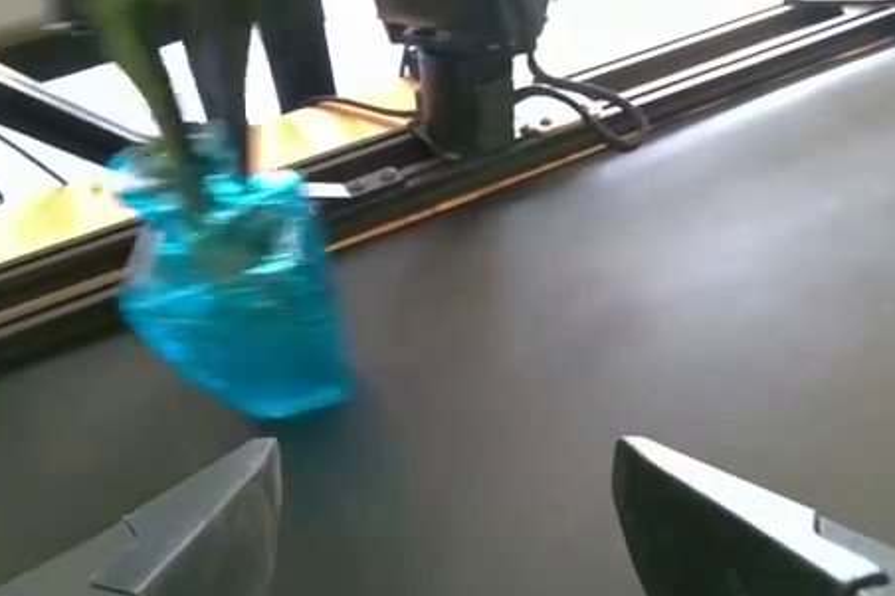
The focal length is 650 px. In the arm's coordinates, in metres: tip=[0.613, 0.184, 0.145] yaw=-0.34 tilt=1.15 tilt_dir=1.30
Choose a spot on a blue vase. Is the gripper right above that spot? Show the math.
Blue vase: at (240, 296)
Going straight down, the gripper lands: below the picture
Error right in the picture ≈ -0.080 m
Error up in the picture ≈ 0.122 m
Picture right, in the arm's axes = (cos(yaw), sin(yaw)) = (cos(-0.34), sin(-0.34)) = (0.943, -0.333)
Picture up, in the arm's axes = (-sin(yaw), cos(yaw)) = (0.333, 0.943)
Move = error right * picture right + error up * picture up = -0.080 * (0.943, -0.333) + 0.122 * (0.333, 0.943) = (-0.035, 0.142) m
Target = tip + move = (0.613, 0.184) + (-0.035, 0.142) = (0.578, 0.326) m
Distance to move = sqrt((-0.035)^2 + 0.142^2) = 0.146 m
Lined up (within 0.02 m)? 0.146 >= 0.02, so no
